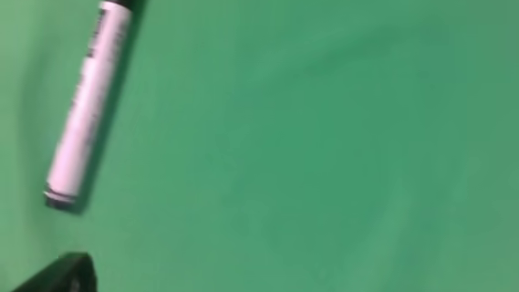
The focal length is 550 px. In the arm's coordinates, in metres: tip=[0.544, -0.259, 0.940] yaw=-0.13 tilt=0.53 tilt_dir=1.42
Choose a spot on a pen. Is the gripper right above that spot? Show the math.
Pen: at (93, 81)
Where the gripper would land: (293, 233)
Offset right in the picture ≈ -0.108 m
Offset up in the picture ≈ 0.082 m
Picture right, in the arm's axes = (cos(yaw), sin(yaw)) = (cos(-0.13), sin(-0.13)) = (0.992, -0.130)
Picture up, in the arm's axes = (-sin(yaw), cos(yaw)) = (0.130, 0.992)
Move = offset right * picture right + offset up * picture up = -0.108 * (0.992, -0.130) + 0.082 * (0.130, 0.992) = (-0.096, 0.095) m
Target = tip + move = (0.544, -0.259) + (-0.096, 0.095) = (0.448, -0.164) m
Length of the move = sqrt((-0.096)^2 + 0.095^2) = 0.135 m
Lined up (within 0.02 m)? 0.135 >= 0.02, so no
